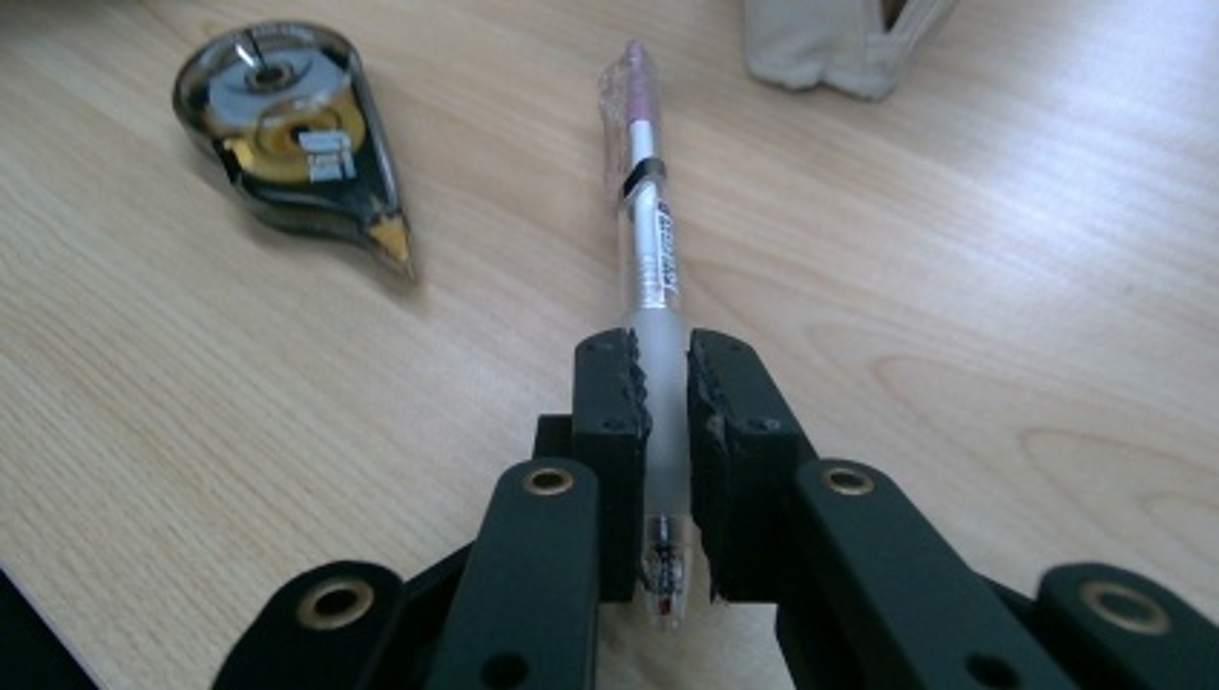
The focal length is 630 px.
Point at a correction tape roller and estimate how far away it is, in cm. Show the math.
Location: (271, 99)
Endpoints: (231, 182), (379, 134)
Apparent size = √((379 − 231)² + (182 − 134)²) = 156 px
Real size ≈ 3.6 cm
Distance = focal length × real size ÷ apparent size = 630 × 3.6 ÷ 156 = 14.5 cm
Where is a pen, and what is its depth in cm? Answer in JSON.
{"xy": [665, 579], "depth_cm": 8.6}
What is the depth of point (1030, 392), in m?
0.126
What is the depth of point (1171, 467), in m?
0.117
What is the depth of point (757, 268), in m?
0.146
